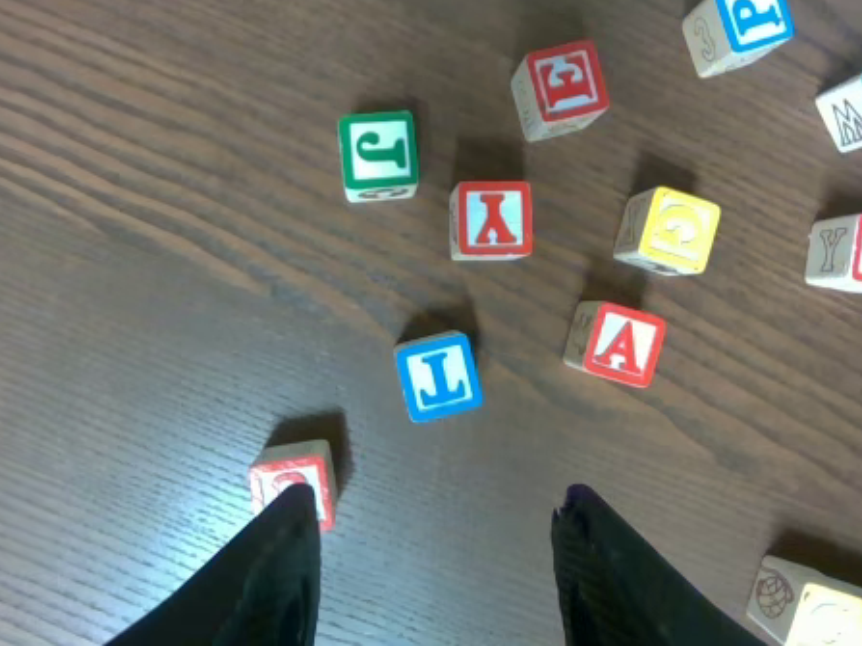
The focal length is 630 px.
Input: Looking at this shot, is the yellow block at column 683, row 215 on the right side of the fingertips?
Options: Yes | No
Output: Yes
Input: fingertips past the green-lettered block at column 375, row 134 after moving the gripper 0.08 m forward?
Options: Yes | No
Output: No
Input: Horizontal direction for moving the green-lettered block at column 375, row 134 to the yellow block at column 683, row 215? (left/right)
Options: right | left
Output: right
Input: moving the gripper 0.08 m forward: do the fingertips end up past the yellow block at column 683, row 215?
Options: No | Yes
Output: No
